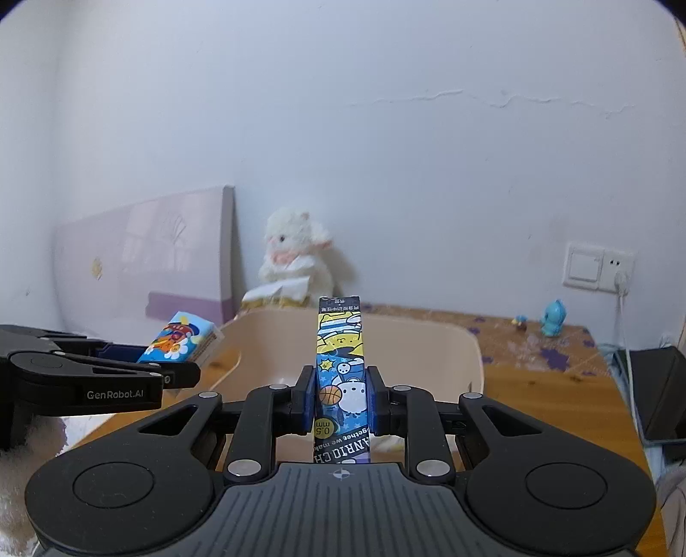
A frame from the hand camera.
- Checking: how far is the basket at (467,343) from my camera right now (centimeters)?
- 31.8 cm
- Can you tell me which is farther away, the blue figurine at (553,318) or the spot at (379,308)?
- the spot at (379,308)
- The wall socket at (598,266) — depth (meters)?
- 0.485 m
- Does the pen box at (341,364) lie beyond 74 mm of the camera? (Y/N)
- Y
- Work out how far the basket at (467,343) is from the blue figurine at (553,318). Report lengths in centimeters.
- 32.6 cm
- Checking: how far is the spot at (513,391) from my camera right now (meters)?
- 0.395 m
